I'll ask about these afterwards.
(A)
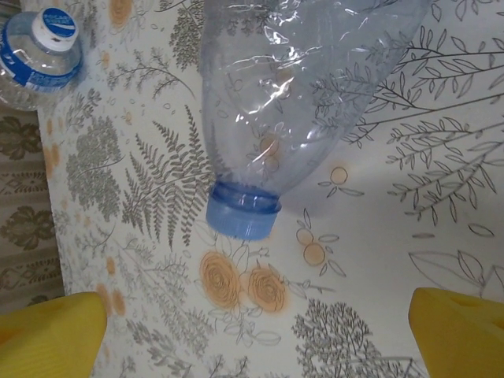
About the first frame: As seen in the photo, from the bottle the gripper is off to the right.
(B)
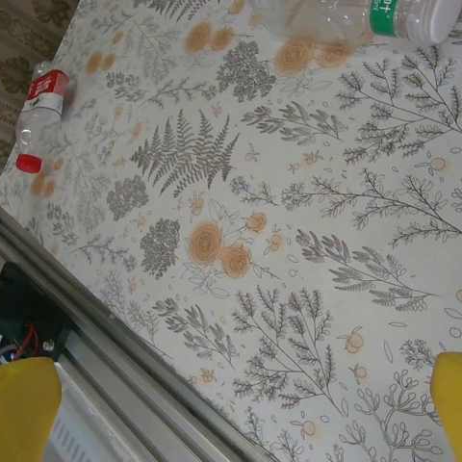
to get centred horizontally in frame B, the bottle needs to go left.
